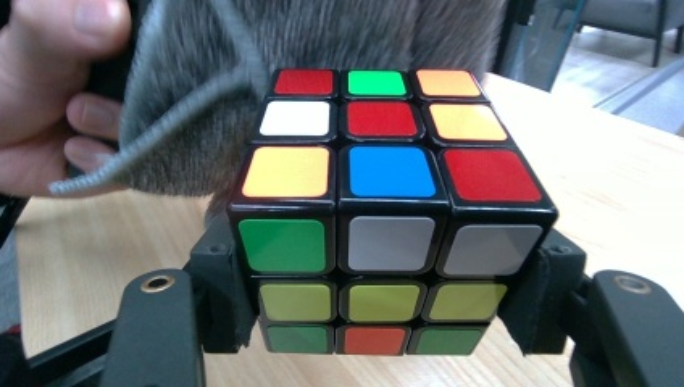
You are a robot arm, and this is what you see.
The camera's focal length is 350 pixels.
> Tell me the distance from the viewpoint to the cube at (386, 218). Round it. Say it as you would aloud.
Seven centimetres.
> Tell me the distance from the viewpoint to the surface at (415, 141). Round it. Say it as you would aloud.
Eight centimetres.
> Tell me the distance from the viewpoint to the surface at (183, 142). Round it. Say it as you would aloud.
Twelve centimetres.
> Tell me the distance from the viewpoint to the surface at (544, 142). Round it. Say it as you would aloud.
Thirty-eight centimetres.
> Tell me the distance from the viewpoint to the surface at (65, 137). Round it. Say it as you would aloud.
Seventeen centimetres.
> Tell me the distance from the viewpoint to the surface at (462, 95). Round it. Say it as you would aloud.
Nine centimetres.
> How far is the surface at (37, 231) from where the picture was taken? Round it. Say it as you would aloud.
Twenty-seven centimetres.
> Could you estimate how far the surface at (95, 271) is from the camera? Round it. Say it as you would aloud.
Twenty-four centimetres.
